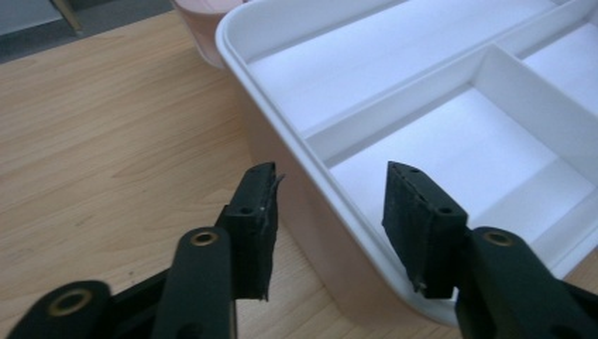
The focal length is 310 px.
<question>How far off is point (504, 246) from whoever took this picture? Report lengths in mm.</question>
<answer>roughly 64 mm</answer>
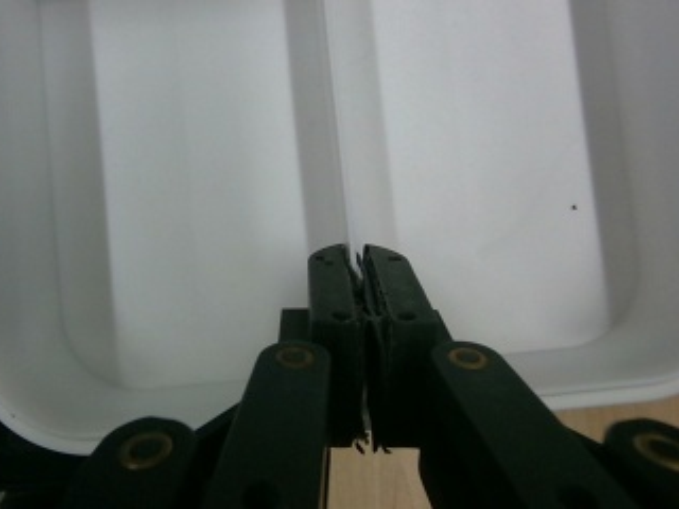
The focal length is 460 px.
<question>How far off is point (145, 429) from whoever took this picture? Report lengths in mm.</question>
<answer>roughly 57 mm</answer>
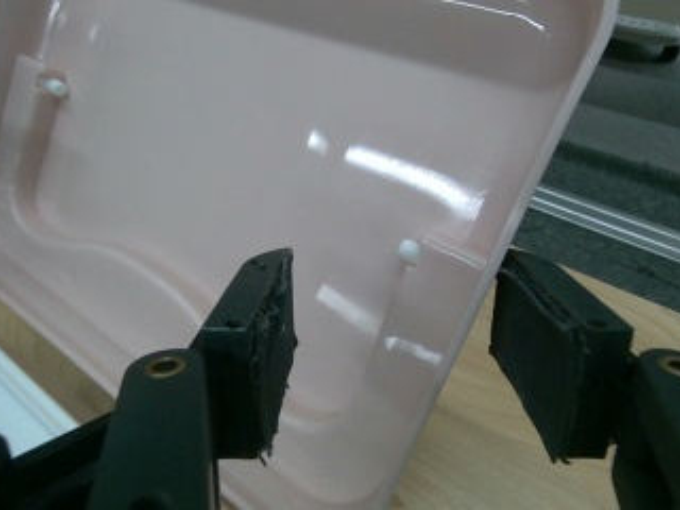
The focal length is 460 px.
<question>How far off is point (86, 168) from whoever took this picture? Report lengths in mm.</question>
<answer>roughly 200 mm</answer>
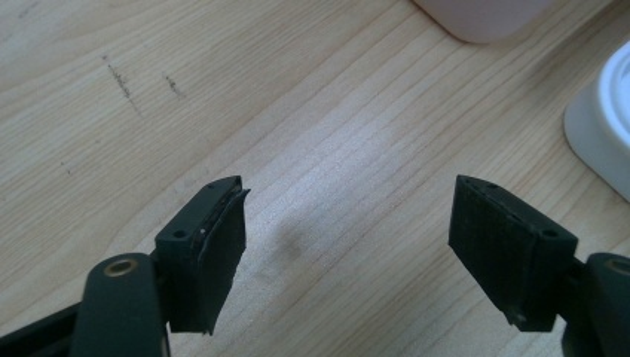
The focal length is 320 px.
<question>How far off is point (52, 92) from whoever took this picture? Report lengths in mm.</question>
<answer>roughly 162 mm</answer>
